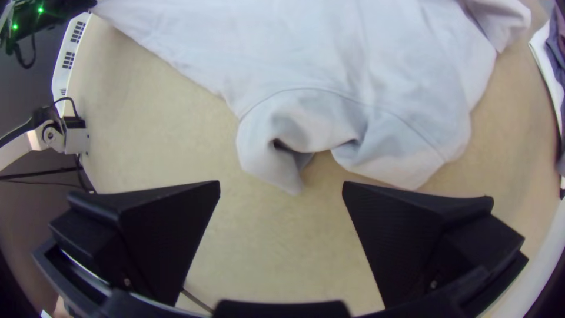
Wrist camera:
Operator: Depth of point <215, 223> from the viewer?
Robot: 0.188 m
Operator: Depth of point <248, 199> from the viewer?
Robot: 0.177 m
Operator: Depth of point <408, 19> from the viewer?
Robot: 0.135 m
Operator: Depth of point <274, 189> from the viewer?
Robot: 0.171 m
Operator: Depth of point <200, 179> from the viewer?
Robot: 0.190 m
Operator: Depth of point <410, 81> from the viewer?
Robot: 0.138 m
